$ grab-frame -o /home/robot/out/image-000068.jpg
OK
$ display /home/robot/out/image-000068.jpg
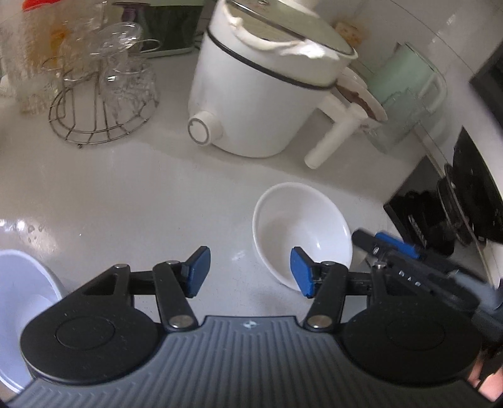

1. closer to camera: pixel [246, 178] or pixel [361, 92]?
Pixel [246, 178]
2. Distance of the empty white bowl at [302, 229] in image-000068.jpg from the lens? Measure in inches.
11.1 inches
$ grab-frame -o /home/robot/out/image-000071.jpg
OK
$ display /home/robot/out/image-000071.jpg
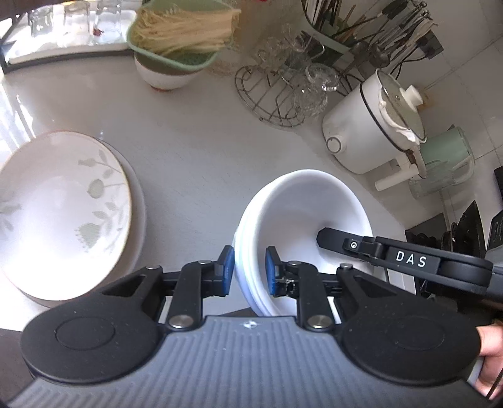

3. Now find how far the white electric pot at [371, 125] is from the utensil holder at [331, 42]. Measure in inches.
9.6 inches
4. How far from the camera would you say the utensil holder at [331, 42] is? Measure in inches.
17.6 inches
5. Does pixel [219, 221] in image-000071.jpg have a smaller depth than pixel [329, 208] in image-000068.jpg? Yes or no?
No
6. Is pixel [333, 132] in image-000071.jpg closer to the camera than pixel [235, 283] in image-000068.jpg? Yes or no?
No
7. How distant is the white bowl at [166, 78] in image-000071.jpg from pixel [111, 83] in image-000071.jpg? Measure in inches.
4.5 inches
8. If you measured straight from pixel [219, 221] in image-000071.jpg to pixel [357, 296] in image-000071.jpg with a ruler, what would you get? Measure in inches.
10.2 inches
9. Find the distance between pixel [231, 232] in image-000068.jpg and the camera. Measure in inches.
10.0 inches
